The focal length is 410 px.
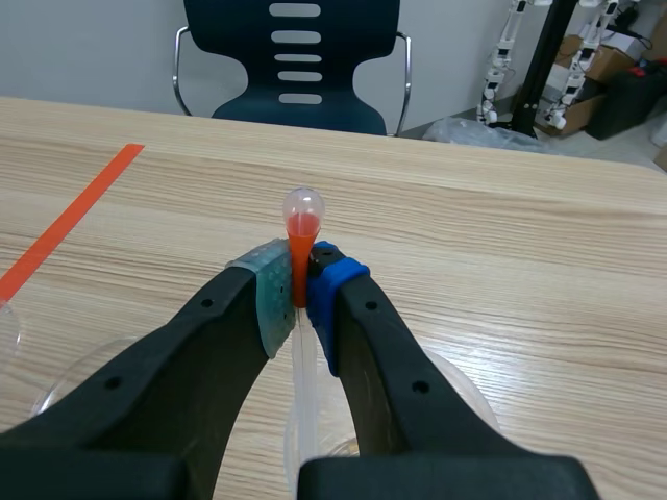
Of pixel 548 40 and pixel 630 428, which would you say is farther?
pixel 548 40

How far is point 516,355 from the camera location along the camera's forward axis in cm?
26.1

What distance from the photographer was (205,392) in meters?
0.080

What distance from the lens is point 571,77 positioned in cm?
137.0

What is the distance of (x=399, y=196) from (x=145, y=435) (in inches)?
12.46

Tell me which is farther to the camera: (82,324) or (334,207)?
(334,207)

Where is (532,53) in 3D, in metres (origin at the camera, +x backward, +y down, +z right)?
(-1.395, -0.672, 0.663)

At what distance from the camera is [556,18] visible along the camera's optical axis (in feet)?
4.102

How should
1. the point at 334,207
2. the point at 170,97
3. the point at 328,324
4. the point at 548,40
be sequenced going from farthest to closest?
the point at 548,40, the point at 170,97, the point at 334,207, the point at 328,324

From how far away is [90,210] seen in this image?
1.142 feet

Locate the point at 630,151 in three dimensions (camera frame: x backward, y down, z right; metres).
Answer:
(-1.495, -0.357, 1.076)

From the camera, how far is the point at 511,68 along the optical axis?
4.654 feet

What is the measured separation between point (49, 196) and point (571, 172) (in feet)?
1.580

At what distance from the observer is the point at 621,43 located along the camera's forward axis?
4.804 ft

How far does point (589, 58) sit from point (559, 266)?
4.499ft

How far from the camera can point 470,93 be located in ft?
4.880

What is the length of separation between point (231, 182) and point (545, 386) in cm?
29.5

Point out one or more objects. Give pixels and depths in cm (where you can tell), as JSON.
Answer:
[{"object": "clear plastic beaker", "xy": [464, 389]}, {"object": "dropper", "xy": [303, 223], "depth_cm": 11.5}]
